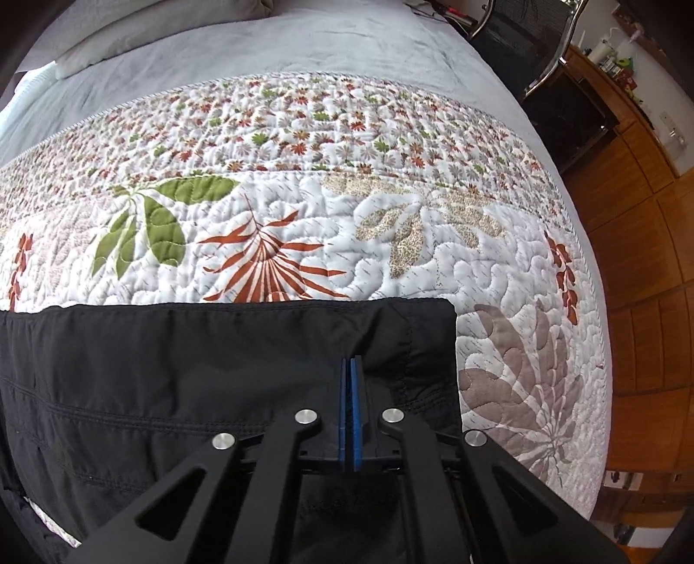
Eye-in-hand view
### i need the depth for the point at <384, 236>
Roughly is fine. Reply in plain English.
Depth: 17 cm.

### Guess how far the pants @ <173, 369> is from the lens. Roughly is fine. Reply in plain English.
Depth: 11 cm.

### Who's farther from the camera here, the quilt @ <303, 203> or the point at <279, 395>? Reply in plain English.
The quilt @ <303, 203>, by depth.

